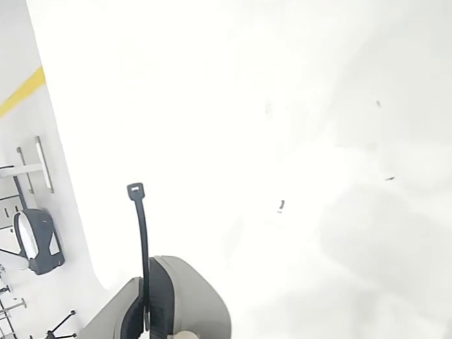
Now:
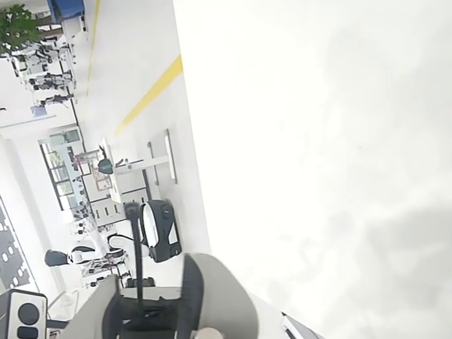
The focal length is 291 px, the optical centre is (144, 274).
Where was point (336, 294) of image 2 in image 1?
hidden
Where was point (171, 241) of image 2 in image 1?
[52, 252]
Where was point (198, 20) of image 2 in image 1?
[58, 45]
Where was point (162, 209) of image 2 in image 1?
[40, 218]
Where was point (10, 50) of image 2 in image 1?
out of view
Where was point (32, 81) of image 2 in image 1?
out of view
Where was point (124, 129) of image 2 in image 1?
out of view
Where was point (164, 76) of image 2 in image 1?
[29, 80]
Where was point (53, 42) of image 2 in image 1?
out of view
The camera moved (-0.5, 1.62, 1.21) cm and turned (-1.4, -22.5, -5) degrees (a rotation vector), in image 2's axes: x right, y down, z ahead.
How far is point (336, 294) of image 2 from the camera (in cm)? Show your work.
In image 1: hidden, so can't triangulate
Depth: about 33.1 cm
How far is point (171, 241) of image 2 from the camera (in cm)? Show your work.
In image 1: (52, 252)
Lens distortion: small
With the camera's turn undone = (52, 252) rotated by (1.4, 22.5, 5) degrees = (171, 243)
Parallax in y = 243 - 241 = 2 px, too small to triangulate
Depth: about 306.7 cm
